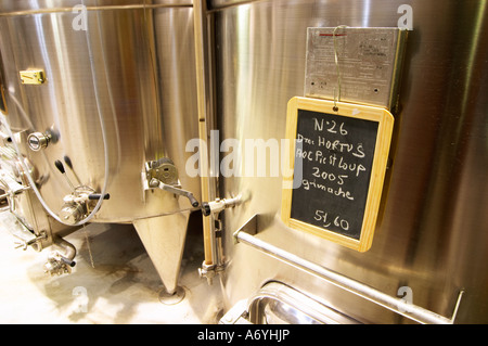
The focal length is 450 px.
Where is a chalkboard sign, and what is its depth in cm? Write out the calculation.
Location: (335, 169)
Endpoints: (335, 241), (336, 103)
Span in pixels = sqrt((336 - 335)^2 + (241 - 103)^2) = 138 px
Actual span: about 25.6 cm
Depth = focal length * actual span / span in pixels = 450 * 25.6 / 138 = 83.5 cm
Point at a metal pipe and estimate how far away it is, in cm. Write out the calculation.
Location: (349, 283)
Endpoints: (234, 235), (451, 322)
Span in pixels = sqrt((451 - 234)^2 + (322 - 235)^2) = 234 px
Actual span: about 44.0 cm
Depth = focal length * actual span / span in pixels = 450 * 44.0 / 234 = 84.6 cm
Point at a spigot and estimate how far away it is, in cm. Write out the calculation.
Location: (30, 241)
Endpoints: (15, 246), (47, 234)
Span in pixels = sqrt((47 - 15)^2 + (246 - 234)^2) = 34 px
Actual span: about 12.4 cm
Depth = focal length * actual span / span in pixels = 450 * 12.4 / 34 = 164.1 cm
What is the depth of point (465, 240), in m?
0.766
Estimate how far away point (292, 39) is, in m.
0.843
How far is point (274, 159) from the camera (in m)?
0.939
